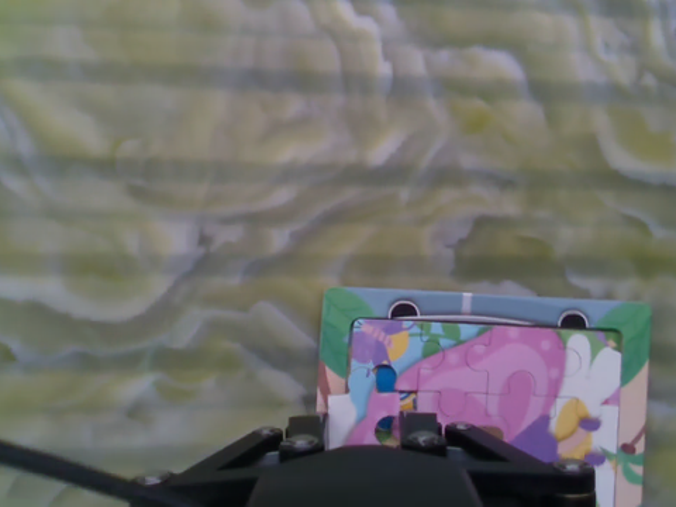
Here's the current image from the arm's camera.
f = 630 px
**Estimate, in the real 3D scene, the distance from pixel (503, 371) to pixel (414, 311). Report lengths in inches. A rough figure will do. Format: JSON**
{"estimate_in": 2}

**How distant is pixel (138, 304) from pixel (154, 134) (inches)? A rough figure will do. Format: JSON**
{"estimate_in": 3}

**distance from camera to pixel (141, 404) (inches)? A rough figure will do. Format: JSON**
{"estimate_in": 11}

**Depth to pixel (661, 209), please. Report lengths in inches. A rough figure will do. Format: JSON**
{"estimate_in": 11}

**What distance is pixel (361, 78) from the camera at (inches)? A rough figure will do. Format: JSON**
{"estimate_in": 11}

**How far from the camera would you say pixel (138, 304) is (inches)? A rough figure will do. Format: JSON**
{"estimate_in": 11}

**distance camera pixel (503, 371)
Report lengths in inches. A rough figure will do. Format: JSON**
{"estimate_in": 11}

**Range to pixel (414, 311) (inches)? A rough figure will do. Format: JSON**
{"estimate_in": 11}

